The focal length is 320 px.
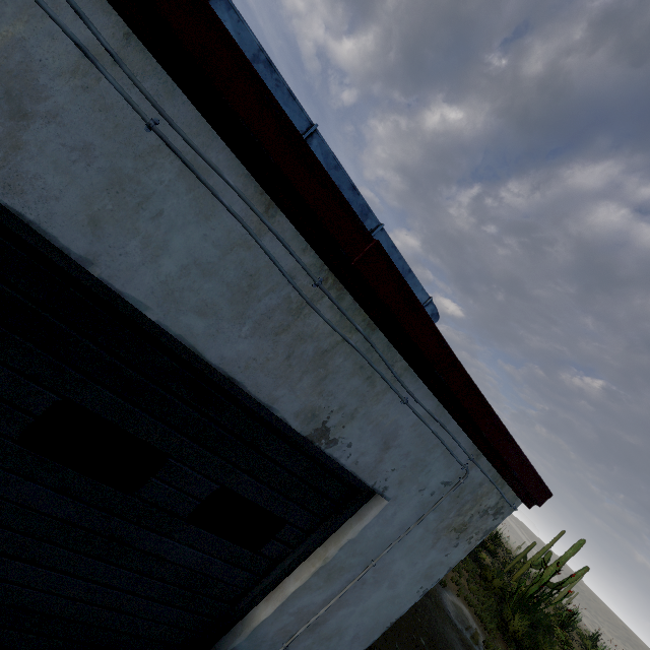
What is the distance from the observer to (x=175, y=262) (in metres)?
1.47

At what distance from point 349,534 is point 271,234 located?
2310 mm

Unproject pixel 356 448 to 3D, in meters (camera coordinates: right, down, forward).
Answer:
(0.22, 0.84, 2.21)

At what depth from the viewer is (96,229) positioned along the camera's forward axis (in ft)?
4.40

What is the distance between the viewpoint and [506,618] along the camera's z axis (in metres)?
18.3

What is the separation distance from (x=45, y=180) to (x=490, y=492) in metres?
3.66

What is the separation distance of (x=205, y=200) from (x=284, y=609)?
3.01 metres

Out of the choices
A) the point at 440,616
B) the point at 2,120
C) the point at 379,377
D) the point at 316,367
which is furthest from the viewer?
the point at 440,616

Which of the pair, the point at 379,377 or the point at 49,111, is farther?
the point at 379,377

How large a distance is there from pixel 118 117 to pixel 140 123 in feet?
0.25

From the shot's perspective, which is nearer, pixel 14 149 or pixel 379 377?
pixel 14 149

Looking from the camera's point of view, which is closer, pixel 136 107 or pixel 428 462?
pixel 136 107

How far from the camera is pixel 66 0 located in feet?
3.57

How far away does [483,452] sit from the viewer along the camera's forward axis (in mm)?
2586

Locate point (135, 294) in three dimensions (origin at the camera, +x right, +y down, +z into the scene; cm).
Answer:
(-85, -14, 147)

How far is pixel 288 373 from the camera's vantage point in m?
1.85

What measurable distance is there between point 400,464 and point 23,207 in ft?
8.36

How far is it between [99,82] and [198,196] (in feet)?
1.59

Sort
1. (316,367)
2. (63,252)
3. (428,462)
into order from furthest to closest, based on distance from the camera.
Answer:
(428,462) → (316,367) → (63,252)

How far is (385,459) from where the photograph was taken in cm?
234

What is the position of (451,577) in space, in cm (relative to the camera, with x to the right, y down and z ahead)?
(697, 1392, 1792)

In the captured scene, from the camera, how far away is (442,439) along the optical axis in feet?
7.97

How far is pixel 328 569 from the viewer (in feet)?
8.39
